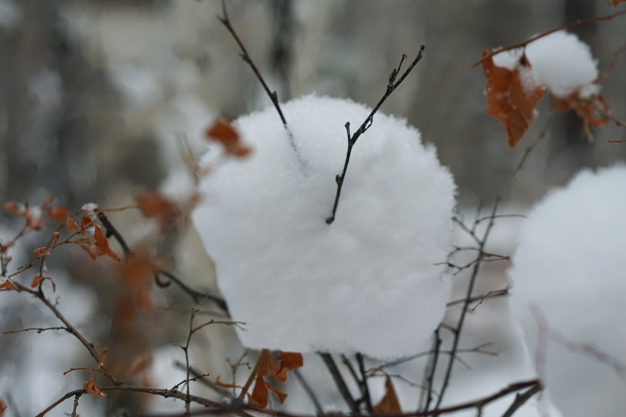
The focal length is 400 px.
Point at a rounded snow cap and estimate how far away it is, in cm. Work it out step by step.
Location: (341, 256)
Edges: (249, 115), (414, 352)
Apparent size = sqrt((414 - 249)^2 + (352 - 115)^2) = 289 px
Real size ≈ 14.8 cm
Distance = focal length * real size / apparent size = 400 * 14.8 / 289 = 20.5 cm
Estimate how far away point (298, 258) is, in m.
0.204
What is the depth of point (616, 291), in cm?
15.8
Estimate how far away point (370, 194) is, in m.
0.202
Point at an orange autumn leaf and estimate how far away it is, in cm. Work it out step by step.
Location: (510, 98)
Edges: (488, 50), (521, 137)
Apparent size = sqrt((521 - 488)^2 + (137 - 50)^2) = 93 px
Real size ≈ 5.1 cm
Distance = focal length * real size / apparent size = 400 * 5.1 / 93 = 21.9 cm
